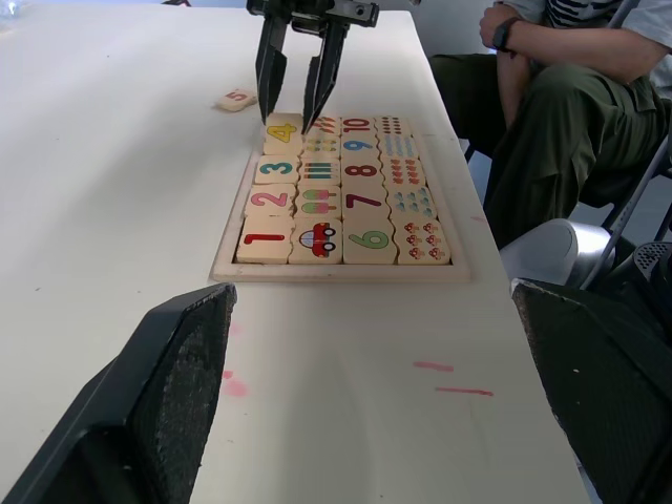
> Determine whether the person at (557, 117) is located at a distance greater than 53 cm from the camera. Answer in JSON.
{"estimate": true}
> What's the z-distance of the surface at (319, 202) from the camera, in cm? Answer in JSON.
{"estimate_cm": 26.1}
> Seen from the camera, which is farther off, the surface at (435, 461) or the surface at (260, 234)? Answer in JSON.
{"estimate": "surface at (260, 234)"}
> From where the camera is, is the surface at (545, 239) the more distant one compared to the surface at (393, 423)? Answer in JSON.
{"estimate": true}
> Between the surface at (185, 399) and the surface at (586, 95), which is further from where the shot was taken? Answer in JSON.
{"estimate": "surface at (586, 95)"}
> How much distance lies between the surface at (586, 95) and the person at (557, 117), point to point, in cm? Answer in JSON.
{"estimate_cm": 6.8}
